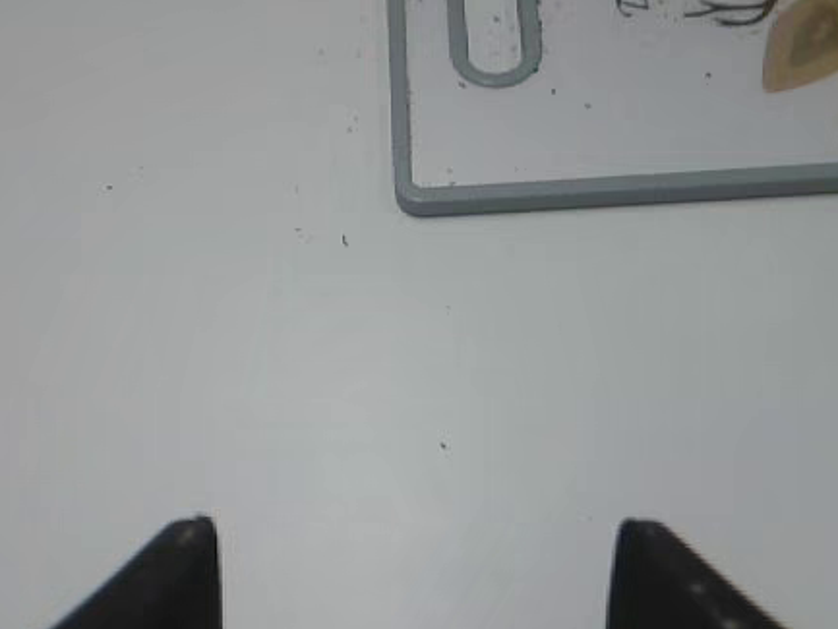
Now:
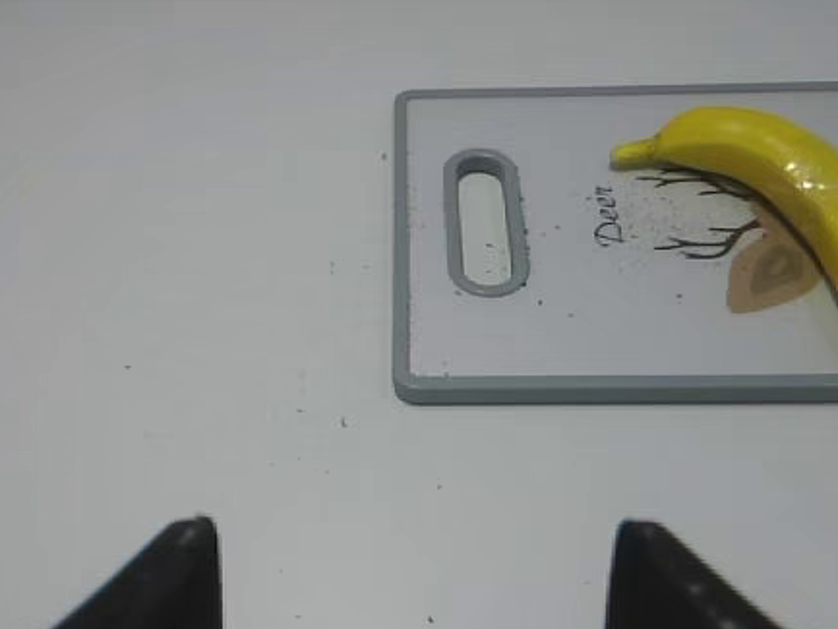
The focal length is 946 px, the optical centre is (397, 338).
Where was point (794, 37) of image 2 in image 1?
out of view
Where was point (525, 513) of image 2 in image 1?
[537, 333]
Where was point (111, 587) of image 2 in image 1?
on the gripper
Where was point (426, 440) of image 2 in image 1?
[432, 257]
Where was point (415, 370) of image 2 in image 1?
[417, 180]
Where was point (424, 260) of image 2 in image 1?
[424, 43]
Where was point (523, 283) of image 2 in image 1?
[535, 68]
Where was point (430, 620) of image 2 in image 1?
[442, 447]
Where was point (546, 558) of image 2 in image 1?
[559, 379]
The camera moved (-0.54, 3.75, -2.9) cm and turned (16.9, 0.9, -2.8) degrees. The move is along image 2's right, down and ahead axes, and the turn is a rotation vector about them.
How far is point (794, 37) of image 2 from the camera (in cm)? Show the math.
Match in image 1: out of view, so can't triangulate
Depth by eye ≈ 59.8 cm
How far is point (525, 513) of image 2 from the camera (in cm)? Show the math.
Match in image 1: (537, 333)
Lens distortion: small
Corrected for the turn = (537, 333) rotated by (-16.9, -0.9, 2.8) degrees = (521, 626)
Shift in y = 626 − 513 = 113 px
Pixels from centre = 626 − 338 = 288 px
Depth = (focal length × move down − pixels from centre × move ahead) / shift = (946 × 3.75 − 288 × (-2.9)) / 113 = (3547.5 − (-835.2)) / 113 = 4382.7 / 113 = 38.8 cm
